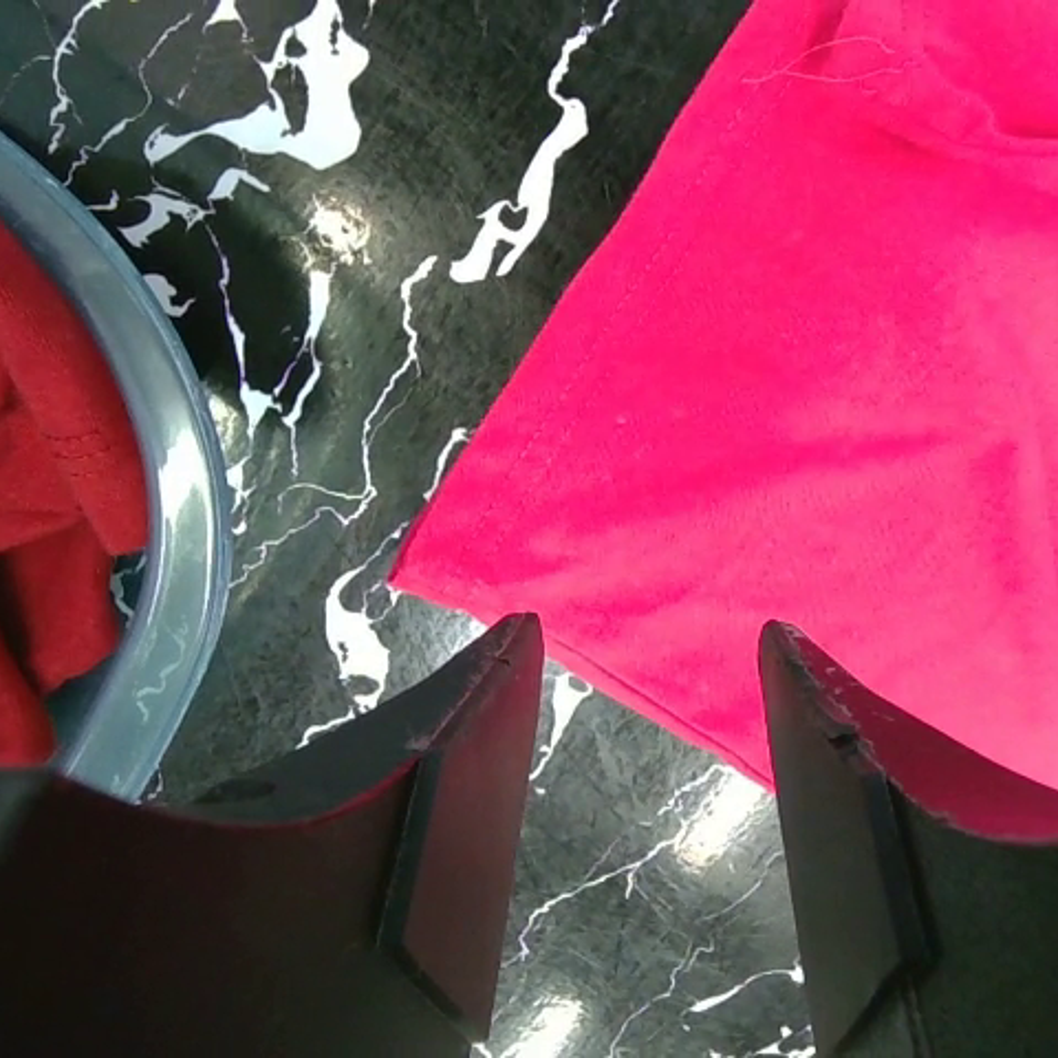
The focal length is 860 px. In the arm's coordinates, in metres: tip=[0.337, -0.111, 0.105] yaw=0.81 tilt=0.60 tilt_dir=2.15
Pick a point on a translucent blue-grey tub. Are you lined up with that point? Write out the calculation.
Translucent blue-grey tub: at (120, 715)
Spot straight below the gripper: (601, 513)
Offset right in the image ≈ -0.097 m
Offset up in the image ≈ -0.017 m
Image right, in the arm's axes = (cos(yaw), sin(yaw)) = (cos(0.81), sin(0.81)) = (0.689, 0.724)
Image up, in the arm's axes = (-sin(yaw), cos(yaw)) = (-0.724, 0.689)
Move = offset right × image right + offset up × image up = -0.097 × (0.689, 0.724) + (-0.017) × (-0.724, 0.689) = (-0.055, -0.082) m
New position = tip + move = (0.337, -0.111) + (-0.055, -0.082) = (0.282, -0.193) m
Length of the move = √((-0.055)² + (-0.082)²) = 0.099 m
Lined up (within 0.02 m)? 0.099 ≥ 0.02, so no
